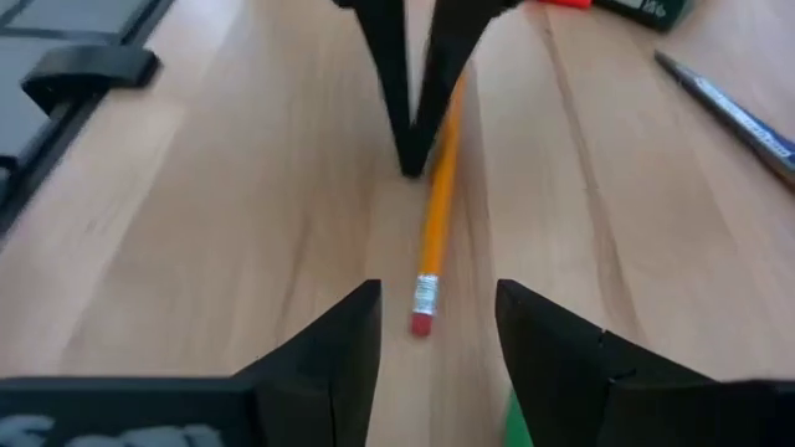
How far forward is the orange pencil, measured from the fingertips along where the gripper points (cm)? ~4.8 centimetres
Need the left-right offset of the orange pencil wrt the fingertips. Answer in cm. 0.4 centimetres to the right
